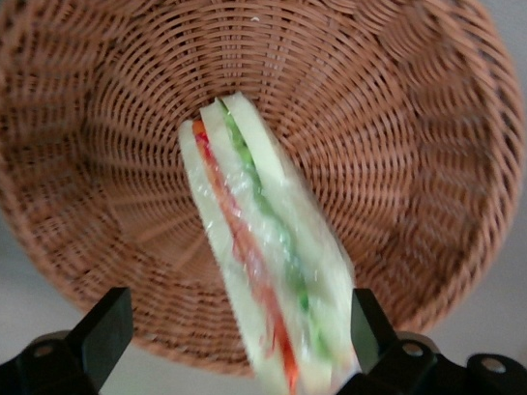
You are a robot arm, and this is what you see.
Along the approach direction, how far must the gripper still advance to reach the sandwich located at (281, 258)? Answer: ~20 millimetres.
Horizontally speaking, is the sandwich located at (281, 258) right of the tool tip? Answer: Yes.
